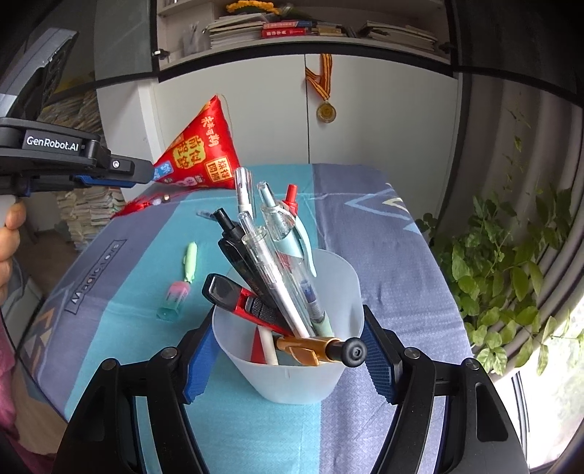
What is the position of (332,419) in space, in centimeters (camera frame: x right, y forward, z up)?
(3.1, 12.6, -12.2)

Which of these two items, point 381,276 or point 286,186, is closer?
point 381,276

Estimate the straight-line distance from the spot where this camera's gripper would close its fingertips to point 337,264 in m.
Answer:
0.040

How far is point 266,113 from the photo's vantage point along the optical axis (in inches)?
23.73

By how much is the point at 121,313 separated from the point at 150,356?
0.079 metres

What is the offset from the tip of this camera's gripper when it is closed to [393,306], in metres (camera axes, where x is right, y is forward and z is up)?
(0.099, 0.069, -0.018)

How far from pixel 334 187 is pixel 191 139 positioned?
283 millimetres

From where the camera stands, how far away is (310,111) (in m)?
0.589

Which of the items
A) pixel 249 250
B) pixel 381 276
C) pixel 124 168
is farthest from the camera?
pixel 381 276

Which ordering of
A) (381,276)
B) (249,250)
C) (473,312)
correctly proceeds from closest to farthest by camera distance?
(249,250)
(381,276)
(473,312)

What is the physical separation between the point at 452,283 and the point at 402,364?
50.7 centimetres

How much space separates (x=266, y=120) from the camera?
0.617 meters

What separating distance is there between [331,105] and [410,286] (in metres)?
0.574

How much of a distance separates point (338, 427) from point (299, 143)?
714 millimetres

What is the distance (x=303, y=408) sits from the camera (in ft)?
0.442

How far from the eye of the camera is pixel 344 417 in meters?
0.126

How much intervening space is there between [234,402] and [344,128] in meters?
0.719

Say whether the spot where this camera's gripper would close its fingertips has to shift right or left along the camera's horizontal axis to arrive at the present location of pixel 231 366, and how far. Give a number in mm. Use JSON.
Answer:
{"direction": "left", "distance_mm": 49}

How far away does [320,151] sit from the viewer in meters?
0.675

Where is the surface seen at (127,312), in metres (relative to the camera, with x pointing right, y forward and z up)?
(-0.186, 0.201, -0.072)

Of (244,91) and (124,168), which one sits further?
(244,91)

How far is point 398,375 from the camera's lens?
0.215 ft

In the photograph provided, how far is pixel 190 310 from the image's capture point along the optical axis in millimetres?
207

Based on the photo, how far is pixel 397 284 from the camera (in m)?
0.219

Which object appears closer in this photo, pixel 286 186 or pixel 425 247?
pixel 425 247

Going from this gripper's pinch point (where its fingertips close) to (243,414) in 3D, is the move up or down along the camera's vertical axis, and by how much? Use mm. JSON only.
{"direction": "down", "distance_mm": 86}

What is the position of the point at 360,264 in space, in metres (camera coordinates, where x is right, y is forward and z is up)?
(0.079, 0.246, -0.017)
